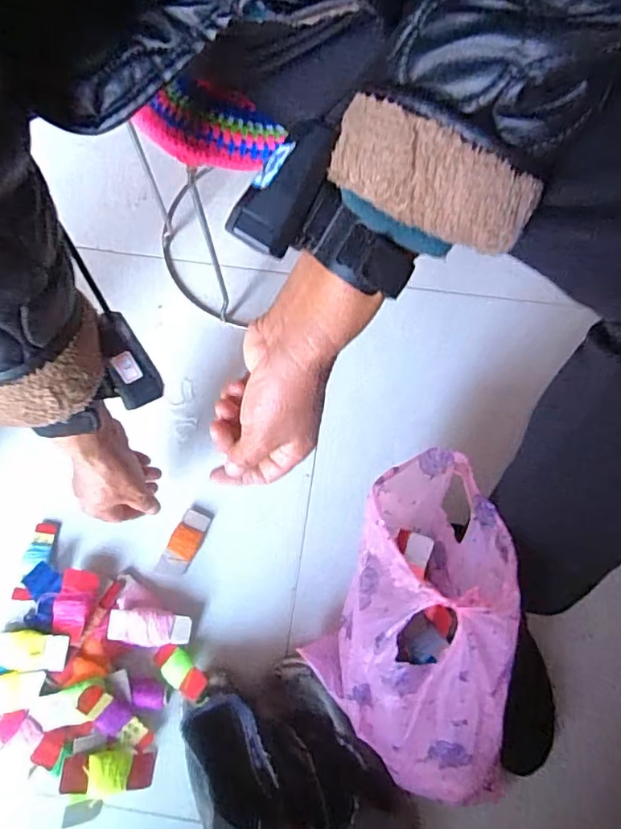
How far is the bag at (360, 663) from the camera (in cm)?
42.2
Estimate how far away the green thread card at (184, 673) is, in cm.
52.0
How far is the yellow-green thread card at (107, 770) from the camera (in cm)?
48.7
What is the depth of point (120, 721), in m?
0.492
